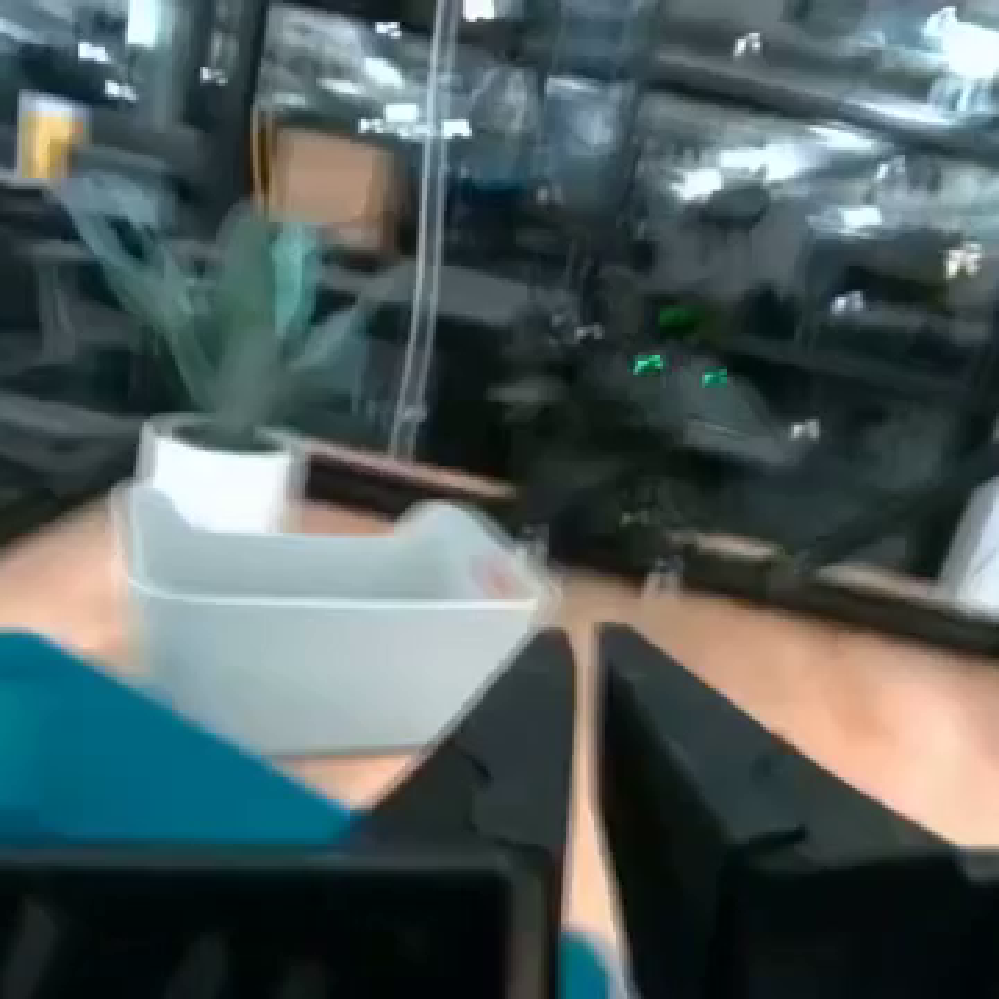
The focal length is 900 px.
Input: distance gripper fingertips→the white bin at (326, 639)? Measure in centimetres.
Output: 29 cm.
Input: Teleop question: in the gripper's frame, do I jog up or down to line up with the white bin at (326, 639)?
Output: Down.
